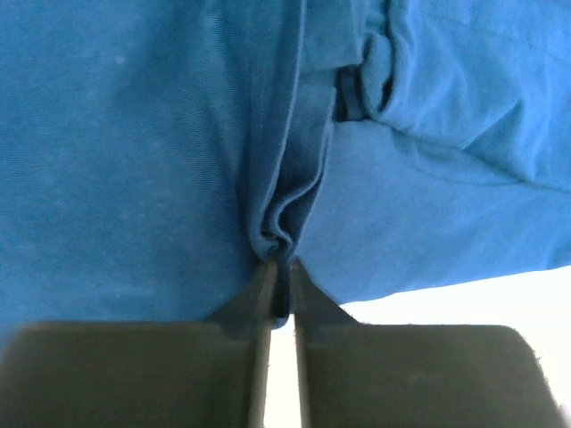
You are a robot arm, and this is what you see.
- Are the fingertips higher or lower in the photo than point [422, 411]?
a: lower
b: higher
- b
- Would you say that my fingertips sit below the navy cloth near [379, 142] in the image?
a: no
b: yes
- b
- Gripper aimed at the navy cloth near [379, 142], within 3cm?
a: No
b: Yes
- a
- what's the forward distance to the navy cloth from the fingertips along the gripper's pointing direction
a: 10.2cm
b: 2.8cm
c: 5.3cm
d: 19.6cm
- c
